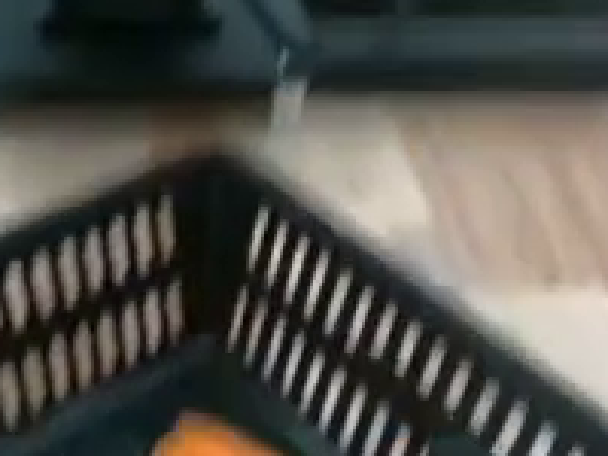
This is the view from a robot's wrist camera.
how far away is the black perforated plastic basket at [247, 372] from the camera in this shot About 9.8 inches
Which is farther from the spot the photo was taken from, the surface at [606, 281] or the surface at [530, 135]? The surface at [530, 135]
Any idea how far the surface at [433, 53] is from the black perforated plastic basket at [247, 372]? About 6.6 inches
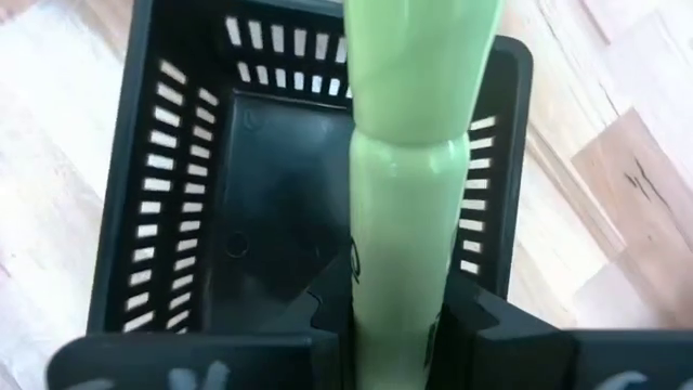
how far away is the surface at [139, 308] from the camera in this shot About 4.2 inches
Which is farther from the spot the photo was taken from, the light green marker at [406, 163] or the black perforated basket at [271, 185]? The black perforated basket
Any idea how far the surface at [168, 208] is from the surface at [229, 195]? About 1.2 inches
